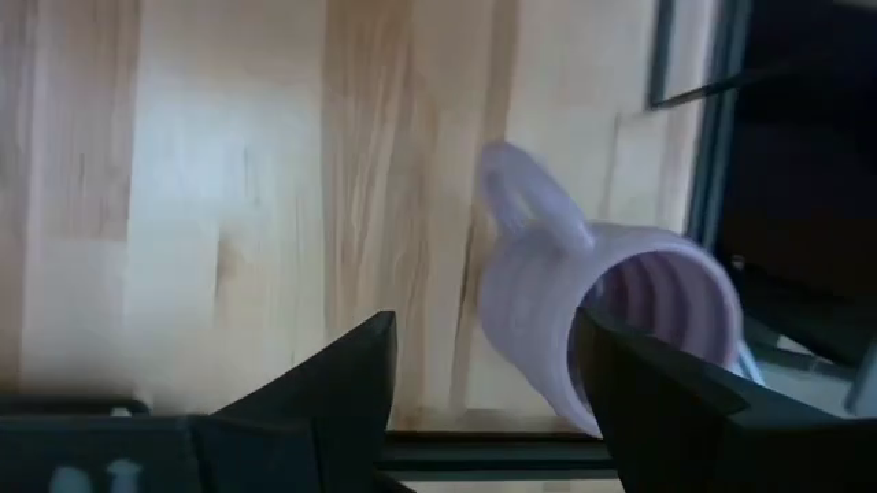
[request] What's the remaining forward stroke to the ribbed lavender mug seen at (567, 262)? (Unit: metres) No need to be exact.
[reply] About 0.06 metres along the axis.
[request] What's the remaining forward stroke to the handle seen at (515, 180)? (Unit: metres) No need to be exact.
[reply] About 0.08 metres along the axis.
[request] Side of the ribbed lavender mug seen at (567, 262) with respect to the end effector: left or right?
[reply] Pretty sure it's right.
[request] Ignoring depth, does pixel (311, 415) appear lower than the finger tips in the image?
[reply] Yes.
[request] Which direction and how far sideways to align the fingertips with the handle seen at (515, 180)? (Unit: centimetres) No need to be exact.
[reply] About 2 centimetres to the right.
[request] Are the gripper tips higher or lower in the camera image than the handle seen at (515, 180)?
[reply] The gripper tips are lower in the camera image.
